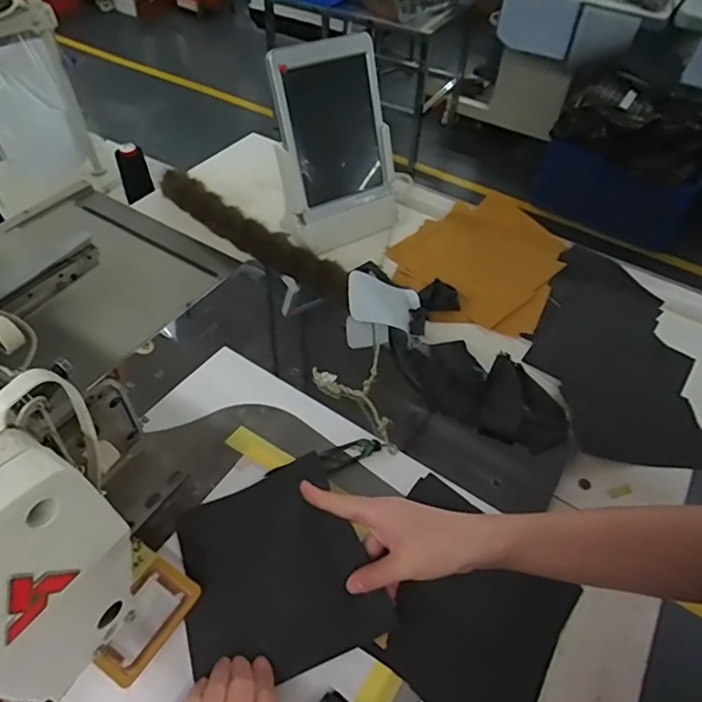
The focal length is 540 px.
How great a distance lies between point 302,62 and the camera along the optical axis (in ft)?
2.419

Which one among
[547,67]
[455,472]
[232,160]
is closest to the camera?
[455,472]

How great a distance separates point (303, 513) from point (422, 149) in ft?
8.084

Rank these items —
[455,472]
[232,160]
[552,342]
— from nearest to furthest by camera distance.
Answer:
[455,472] < [552,342] < [232,160]

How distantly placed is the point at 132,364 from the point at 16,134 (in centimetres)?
57.5

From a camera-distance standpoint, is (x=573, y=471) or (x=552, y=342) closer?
(x=573, y=471)

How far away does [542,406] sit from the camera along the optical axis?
580 millimetres

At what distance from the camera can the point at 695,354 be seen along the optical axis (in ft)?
2.273

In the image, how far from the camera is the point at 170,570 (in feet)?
1.400

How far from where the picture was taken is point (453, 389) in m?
0.590

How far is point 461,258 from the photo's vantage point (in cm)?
75.0

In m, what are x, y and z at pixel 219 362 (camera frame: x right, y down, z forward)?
(-0.148, 0.013, 0.605)

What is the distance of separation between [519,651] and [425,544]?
0.376ft

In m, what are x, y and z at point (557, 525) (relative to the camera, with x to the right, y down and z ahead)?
(0.153, 0.129, 0.400)

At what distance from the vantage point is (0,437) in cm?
23.9

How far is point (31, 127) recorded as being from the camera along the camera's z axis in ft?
2.932

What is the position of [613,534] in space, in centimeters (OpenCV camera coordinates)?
(19.4, 13.6, 39.8)

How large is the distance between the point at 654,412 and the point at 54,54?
1.040 metres

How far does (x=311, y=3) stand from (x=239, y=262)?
198.5cm

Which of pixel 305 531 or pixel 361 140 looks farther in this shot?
pixel 361 140

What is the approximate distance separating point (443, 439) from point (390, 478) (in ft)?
0.240

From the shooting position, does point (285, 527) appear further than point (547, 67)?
No

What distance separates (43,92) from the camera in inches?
34.57
